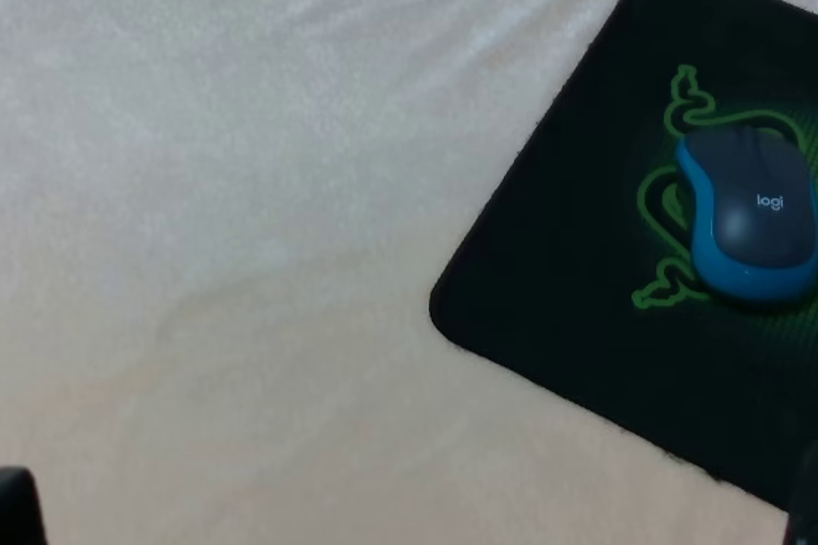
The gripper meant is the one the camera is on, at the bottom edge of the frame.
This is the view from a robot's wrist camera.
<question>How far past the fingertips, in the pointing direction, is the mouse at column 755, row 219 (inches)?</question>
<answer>9.9 inches more.</answer>
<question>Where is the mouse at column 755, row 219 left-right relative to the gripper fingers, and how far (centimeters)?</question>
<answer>15.3 centimeters to the right, more or less.</answer>
